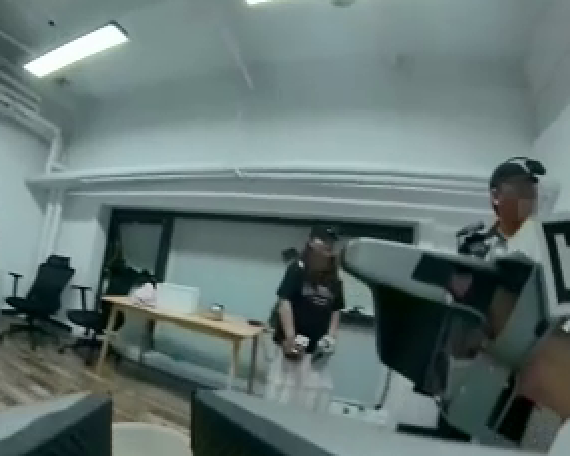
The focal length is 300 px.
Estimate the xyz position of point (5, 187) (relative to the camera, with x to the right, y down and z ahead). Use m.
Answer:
(-3.018, -0.531, 2.381)

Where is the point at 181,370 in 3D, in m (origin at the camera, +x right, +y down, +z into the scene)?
(-0.894, 1.366, 2.587)

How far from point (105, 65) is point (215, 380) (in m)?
3.402

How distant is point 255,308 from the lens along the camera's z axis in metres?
2.910

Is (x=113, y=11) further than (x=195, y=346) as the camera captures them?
No

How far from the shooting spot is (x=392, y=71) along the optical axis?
2.829 meters

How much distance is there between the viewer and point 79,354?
2183mm

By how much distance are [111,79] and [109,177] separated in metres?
1.235

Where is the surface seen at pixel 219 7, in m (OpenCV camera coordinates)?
(-0.364, -1.723, 2.097)

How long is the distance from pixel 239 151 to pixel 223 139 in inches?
8.45

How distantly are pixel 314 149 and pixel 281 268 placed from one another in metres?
1.112

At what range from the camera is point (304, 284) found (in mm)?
2053

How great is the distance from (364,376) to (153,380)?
6.102ft

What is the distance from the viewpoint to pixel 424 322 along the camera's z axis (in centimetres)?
23.1

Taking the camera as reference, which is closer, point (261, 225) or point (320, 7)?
point (320, 7)

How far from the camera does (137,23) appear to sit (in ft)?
7.118

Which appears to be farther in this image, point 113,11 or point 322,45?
point 322,45

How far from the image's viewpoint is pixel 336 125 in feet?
9.169

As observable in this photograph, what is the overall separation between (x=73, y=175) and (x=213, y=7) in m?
2.105

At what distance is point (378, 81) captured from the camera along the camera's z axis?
282.4 cm

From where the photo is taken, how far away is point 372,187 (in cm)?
271.9
